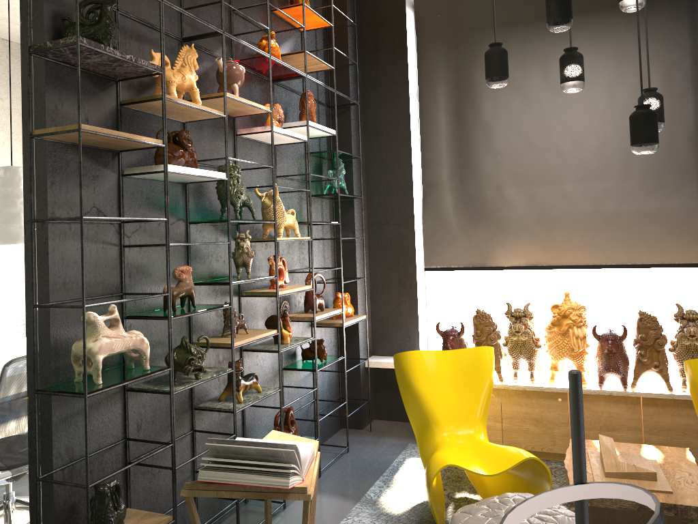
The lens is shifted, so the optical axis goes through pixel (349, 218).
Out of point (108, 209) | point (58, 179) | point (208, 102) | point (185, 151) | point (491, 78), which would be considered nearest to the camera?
point (58, 179)

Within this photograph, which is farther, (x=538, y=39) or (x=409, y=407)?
(x=538, y=39)

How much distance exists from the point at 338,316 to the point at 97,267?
2.40 metres

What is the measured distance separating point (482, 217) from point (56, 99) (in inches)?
134

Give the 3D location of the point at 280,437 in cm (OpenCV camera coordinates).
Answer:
(-35, 112, 308)

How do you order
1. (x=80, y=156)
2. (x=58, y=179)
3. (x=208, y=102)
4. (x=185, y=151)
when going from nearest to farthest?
(x=80, y=156)
(x=58, y=179)
(x=185, y=151)
(x=208, y=102)

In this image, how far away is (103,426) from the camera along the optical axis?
106 inches

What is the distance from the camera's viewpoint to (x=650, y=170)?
4.53m

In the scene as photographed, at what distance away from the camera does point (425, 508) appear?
3.53 m

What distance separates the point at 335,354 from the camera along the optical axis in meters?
5.04

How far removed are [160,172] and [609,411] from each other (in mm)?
3273

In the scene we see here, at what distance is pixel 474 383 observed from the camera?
375cm

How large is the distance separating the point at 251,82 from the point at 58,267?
76.6 inches

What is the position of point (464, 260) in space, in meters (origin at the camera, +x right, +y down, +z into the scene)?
(0.97, 0.35, 5.05)

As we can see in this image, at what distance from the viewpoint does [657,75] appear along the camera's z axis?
178 inches

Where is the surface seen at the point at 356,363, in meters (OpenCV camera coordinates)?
(0.07, 1.22, 5.08)

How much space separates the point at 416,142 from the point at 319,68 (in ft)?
4.04

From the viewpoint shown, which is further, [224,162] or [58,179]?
[224,162]

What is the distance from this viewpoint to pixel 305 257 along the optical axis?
15.1 feet

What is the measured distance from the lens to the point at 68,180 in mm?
2574

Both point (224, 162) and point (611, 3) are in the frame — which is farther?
point (611, 3)

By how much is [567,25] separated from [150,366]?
27556mm

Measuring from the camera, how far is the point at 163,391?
2747 mm
